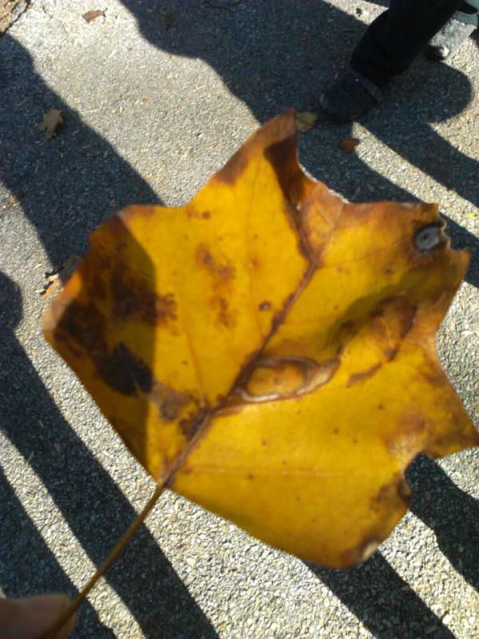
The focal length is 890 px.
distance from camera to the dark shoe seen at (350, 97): 3.15m.
